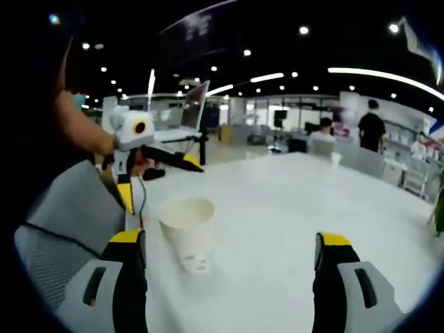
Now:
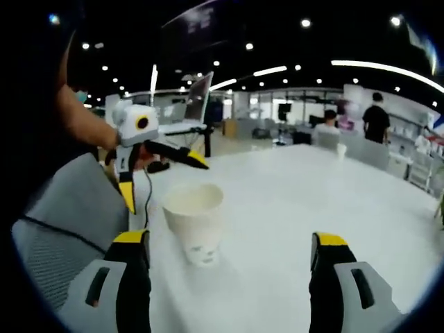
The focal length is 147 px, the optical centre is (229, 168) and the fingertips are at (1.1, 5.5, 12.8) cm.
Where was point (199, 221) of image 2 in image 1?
[192, 232]
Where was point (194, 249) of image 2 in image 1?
[188, 258]
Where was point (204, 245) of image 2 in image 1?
[197, 254]
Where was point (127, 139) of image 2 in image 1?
[124, 144]
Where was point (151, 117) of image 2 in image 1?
[148, 123]
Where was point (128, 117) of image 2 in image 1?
[126, 122]
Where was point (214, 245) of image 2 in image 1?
[206, 255]
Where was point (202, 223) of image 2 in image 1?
[195, 234]
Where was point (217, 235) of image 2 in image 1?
[210, 245]
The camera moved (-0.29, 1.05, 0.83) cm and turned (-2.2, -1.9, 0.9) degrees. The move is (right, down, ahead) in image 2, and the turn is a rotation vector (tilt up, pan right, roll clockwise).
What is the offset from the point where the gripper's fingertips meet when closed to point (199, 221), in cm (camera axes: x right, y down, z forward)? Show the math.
In image 1: (192, 232)
Lens distortion: small
With the camera's turn undone = (192, 232) rotated by (2.2, 1.9, -0.9) degrees = (199, 225)
Disparity in y = 225 - 221 = 4 px, too small to triangulate
Estimated depth ≈ 13.8 cm
Right of the camera ≈ -3.0 cm
Down from the camera ≈ 5.3 cm
From the fingertips = (right, down, depth) - fingertips = (-3.0, 5.3, 13.8) - (1.1, 5.5, 12.8) = (-4.1, -0.2, 1.0) cm
Would closing now pinch that exact spot? maybe
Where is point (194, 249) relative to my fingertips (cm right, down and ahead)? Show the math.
In image 1: (188, 258)
Lens distortion: too large to triangulate
Estimated depth ≈ 15.9 cm
Right of the camera ≈ -4.3 cm
Down from the camera ≈ 10.0 cm
From the fingertips = (right, down, depth) - fingertips = (-4.3, 10.0, 15.9) - (1.1, 5.5, 12.8) = (-5.4, 4.5, 3.1) cm
Would closing now pinch that exact spot? no
